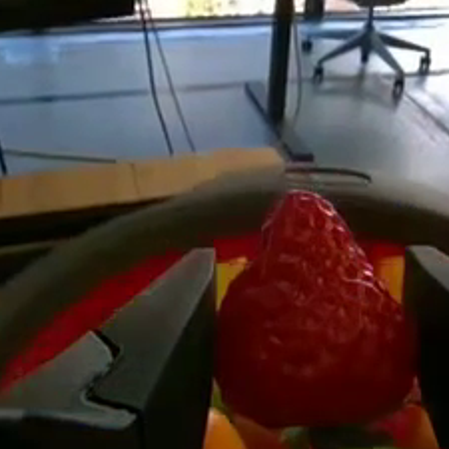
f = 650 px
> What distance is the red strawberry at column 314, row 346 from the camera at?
84 mm
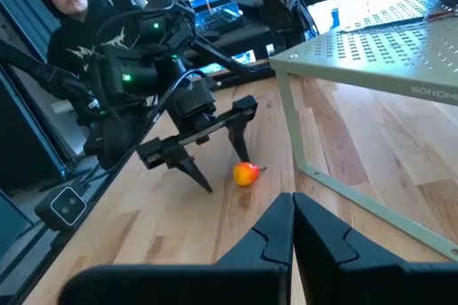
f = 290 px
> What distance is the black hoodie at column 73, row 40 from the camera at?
1403 mm
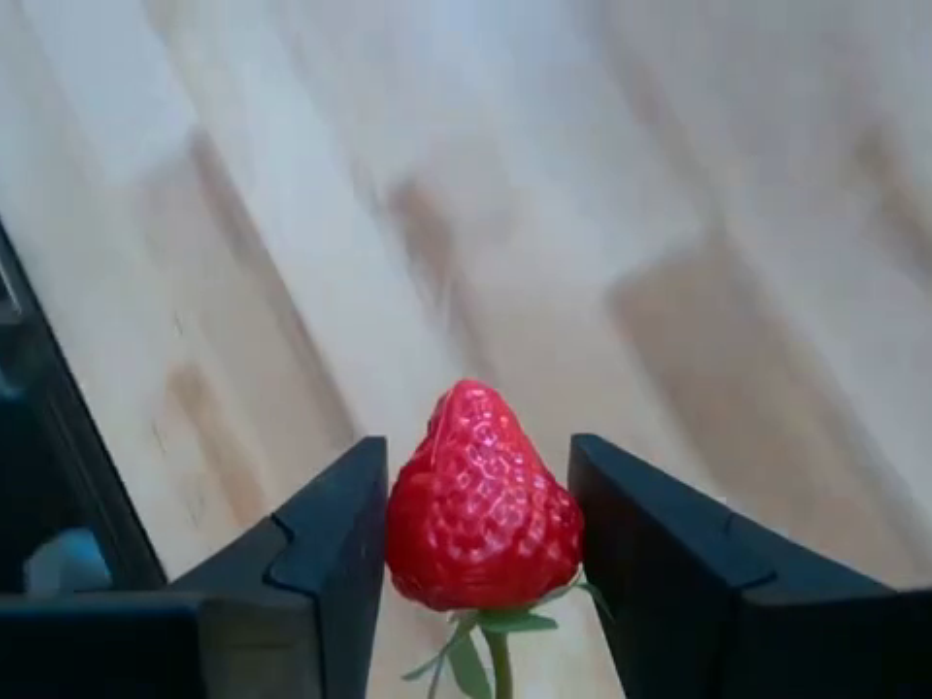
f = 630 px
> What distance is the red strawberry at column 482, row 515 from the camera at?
84 mm
